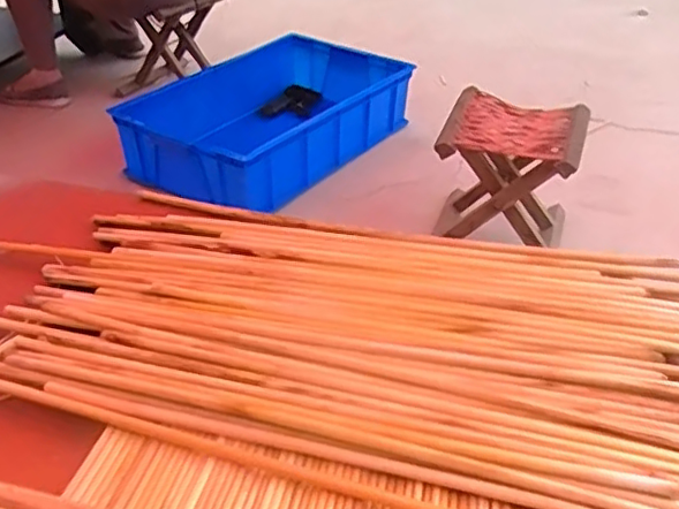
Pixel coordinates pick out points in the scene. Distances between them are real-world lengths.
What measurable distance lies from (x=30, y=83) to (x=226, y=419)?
5.925ft

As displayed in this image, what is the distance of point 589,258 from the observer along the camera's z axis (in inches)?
25.23

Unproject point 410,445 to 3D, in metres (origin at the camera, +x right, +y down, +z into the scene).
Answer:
(0.049, 0.130, 0.464)

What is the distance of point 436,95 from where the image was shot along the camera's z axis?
2.012 meters

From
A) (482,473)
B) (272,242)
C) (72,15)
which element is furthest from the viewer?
(72,15)

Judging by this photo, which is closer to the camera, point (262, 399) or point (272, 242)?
point (262, 399)

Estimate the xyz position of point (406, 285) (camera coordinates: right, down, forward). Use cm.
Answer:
(6.0, 2.7, 60.6)

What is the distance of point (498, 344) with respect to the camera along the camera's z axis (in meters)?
0.549

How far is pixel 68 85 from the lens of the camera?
6.451 feet

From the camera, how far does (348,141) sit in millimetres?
1635

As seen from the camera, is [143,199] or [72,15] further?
[72,15]

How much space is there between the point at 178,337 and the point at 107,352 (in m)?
0.055

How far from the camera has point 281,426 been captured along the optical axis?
477 millimetres

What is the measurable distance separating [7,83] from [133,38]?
1.615ft

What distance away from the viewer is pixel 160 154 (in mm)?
1509

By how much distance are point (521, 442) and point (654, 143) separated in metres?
1.560

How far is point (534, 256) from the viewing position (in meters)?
0.647

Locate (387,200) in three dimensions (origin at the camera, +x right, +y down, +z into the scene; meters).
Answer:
(0.107, -0.119, 1.508)

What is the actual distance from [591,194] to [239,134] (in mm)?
926

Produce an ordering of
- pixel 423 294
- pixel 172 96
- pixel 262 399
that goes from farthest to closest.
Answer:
pixel 172 96 > pixel 423 294 > pixel 262 399

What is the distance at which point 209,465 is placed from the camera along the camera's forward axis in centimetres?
46.3

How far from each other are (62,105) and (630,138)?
154.9 cm

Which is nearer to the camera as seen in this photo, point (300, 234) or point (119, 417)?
point (119, 417)
